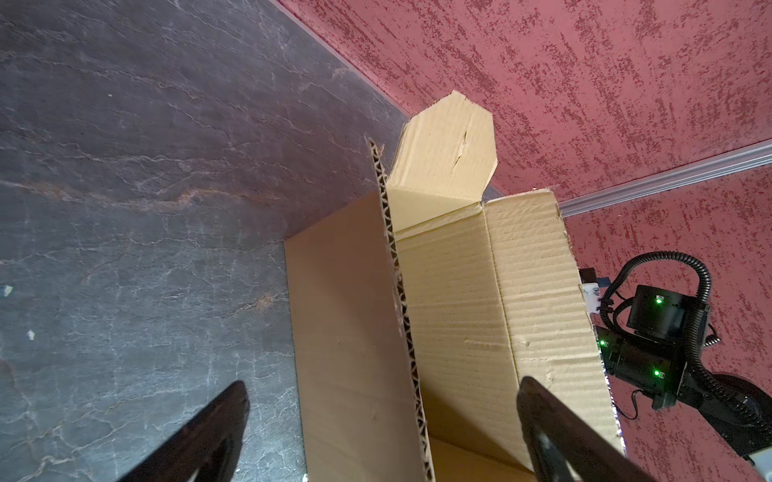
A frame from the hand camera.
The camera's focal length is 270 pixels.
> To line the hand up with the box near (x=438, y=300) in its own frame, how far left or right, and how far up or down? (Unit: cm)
right: 6.2 centimeters; down: 9.9 centimeters
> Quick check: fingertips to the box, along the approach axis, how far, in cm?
about 17.2 centimeters
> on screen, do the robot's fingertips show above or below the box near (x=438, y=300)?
below
